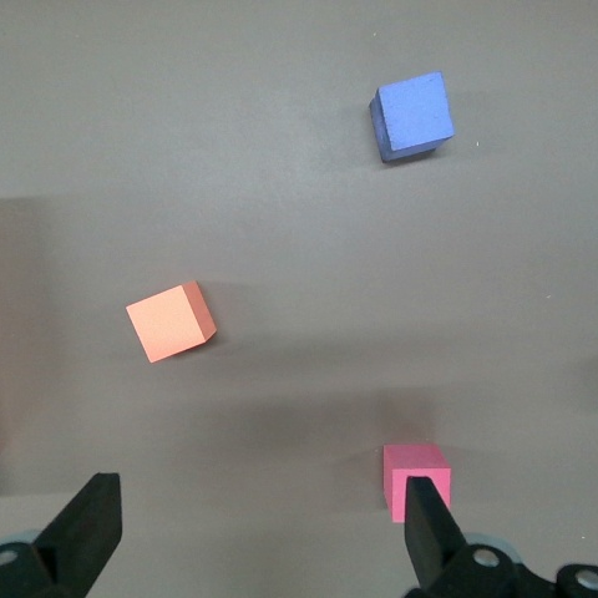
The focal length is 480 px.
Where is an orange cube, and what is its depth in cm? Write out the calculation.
Location: (173, 323)
Endpoints: (161, 293), (184, 350)
Span in the image = √((184 - 161)² + (350 - 293)²) = 61 px
Real span ≈ 5.9 cm
Depth = focal length · real span / span in the image = 480 · 5.9 / 61 = 46.4 cm
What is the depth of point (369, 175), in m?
0.502
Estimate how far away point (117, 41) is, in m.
0.489
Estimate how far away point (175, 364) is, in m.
0.535
